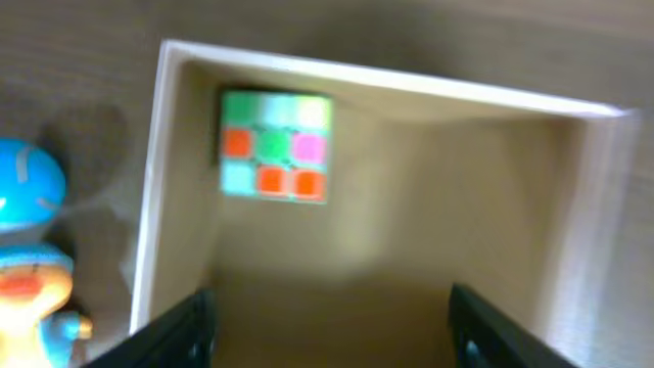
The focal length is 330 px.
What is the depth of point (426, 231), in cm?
24.0
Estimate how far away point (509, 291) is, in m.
0.240
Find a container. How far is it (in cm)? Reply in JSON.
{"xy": [480, 168], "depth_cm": 23.5}
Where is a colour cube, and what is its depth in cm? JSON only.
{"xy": [276, 124], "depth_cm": 18.0}
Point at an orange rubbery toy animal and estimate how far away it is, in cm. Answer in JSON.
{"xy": [39, 333], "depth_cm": 21.6}
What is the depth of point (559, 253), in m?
0.237
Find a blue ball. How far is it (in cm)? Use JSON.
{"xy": [33, 180], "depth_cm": 20.7}
